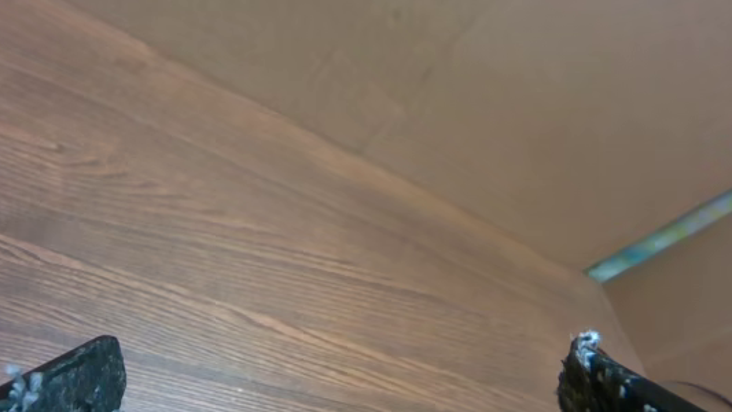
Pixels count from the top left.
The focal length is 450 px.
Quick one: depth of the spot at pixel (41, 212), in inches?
About 15.5 in.
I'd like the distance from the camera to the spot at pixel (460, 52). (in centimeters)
About 68.7 cm.
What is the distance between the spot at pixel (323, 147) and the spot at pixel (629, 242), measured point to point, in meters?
About 0.759 m, straight-line.
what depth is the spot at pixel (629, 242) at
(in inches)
The camera is 40.9 in from the spot at pixel (629, 242).
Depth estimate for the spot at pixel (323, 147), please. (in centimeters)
Its depth is about 74.4 cm.
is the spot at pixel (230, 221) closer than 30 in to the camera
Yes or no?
yes
